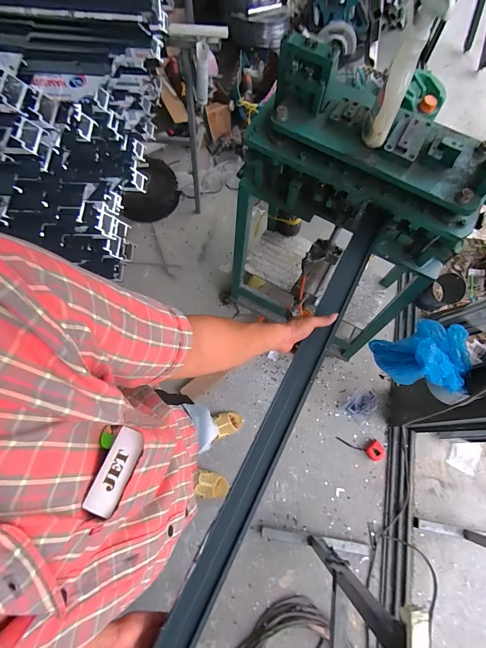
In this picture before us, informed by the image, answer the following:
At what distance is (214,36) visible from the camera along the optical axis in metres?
1.20

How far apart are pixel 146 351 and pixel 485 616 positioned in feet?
5.25

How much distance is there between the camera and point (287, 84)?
2.241 feet

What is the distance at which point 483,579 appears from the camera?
1.09m

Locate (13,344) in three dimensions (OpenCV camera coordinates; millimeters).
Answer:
(-118, 11, 164)

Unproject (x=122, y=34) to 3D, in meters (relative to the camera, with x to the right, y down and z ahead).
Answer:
(-0.294, -0.712, 0.791)

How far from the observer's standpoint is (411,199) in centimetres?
66.8

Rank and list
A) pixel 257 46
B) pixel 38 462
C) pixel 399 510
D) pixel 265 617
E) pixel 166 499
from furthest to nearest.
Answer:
pixel 257 46
pixel 399 510
pixel 265 617
pixel 166 499
pixel 38 462

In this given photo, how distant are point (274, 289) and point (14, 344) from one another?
1426 mm

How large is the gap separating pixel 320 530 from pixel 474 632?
625mm

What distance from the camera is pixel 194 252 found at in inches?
65.19

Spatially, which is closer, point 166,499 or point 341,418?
point 166,499

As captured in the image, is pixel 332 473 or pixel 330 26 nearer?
pixel 332 473

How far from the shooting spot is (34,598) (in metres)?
0.17

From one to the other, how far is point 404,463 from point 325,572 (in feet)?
1.77

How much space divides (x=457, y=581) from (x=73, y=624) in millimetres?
1518

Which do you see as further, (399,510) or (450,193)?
(399,510)

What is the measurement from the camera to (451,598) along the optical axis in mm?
1080

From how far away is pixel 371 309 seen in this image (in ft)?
4.15

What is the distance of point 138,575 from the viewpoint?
11.35 inches

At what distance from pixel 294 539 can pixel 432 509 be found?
1.950 ft

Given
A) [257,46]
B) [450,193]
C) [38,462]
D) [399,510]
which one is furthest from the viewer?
[257,46]

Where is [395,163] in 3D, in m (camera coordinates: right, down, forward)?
(0.334, -0.348, 0.654)
